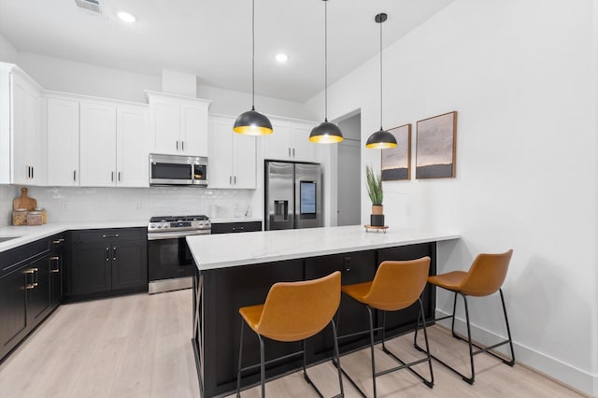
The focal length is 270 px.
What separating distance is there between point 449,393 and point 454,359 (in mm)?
470

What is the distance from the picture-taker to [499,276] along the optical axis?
204 centimetres

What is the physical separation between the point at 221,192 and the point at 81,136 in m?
2.03

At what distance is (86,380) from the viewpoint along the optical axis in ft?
6.29

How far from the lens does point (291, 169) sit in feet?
14.9

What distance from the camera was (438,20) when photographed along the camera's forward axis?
2797 millimetres

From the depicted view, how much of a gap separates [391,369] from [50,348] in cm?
283

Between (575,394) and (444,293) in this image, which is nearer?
(575,394)

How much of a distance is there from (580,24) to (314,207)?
3.58m

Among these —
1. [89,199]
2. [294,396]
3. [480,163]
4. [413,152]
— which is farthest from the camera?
[89,199]

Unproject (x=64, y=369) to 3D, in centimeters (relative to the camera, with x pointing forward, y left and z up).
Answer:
(203, 177, -129)

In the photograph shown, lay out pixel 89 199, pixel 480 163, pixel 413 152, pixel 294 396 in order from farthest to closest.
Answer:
1. pixel 89 199
2. pixel 413 152
3. pixel 480 163
4. pixel 294 396

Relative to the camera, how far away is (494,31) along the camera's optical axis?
91.7 inches

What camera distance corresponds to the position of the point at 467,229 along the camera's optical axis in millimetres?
2562

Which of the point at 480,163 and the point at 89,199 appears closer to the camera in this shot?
the point at 480,163

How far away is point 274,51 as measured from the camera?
352 centimetres

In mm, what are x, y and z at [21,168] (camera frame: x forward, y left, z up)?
(2918, 3016, 330)

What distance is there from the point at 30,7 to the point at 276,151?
3.19 metres

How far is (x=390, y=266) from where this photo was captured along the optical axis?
1705 mm

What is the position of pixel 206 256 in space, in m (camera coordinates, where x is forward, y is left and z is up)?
(1.66, 0.57, -0.36)

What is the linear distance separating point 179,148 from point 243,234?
2223mm

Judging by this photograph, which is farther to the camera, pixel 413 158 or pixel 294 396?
pixel 413 158

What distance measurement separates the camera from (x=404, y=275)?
1.75 m
